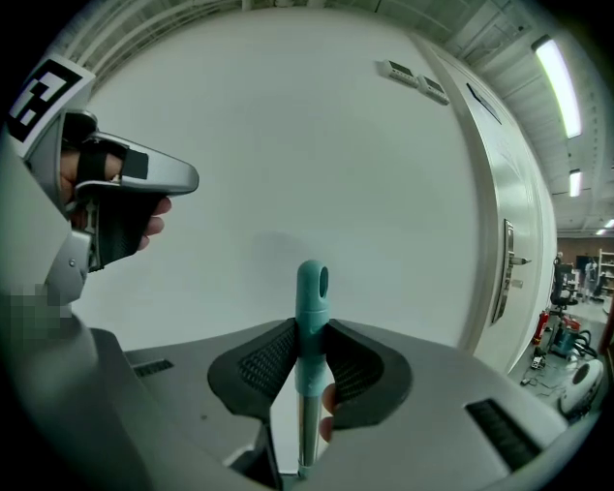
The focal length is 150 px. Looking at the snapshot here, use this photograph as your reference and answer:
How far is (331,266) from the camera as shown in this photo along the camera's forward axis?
0.667 ft

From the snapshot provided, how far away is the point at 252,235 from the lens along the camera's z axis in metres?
0.196

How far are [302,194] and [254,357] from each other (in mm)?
191

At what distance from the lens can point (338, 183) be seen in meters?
0.203

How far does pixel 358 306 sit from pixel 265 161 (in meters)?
0.258

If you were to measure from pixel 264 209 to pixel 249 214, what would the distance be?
0.023 metres

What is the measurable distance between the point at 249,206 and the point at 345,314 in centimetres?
21.0

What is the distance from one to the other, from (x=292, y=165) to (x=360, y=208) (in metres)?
0.119

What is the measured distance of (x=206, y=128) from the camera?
189 mm

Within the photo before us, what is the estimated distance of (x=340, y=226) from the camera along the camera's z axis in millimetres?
204

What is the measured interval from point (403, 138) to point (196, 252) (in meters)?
0.406

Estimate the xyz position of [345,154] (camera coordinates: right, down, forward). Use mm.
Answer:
(59, -142, 203)

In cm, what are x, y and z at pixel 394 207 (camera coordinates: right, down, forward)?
(13.9, -6.0, 20.9)

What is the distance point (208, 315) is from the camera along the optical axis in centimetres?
18.9

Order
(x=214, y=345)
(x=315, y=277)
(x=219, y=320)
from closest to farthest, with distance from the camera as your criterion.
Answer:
1. (x=214, y=345)
2. (x=315, y=277)
3. (x=219, y=320)

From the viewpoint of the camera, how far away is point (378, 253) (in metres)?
0.208

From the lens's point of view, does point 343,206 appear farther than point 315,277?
Yes

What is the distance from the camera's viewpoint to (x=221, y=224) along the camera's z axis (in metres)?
0.193

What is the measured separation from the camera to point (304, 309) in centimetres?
9.6

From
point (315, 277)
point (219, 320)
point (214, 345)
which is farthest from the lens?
point (219, 320)

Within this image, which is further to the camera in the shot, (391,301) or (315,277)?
(391,301)

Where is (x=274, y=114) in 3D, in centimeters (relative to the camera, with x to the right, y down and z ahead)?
(-5.5, -22.0, 19.5)
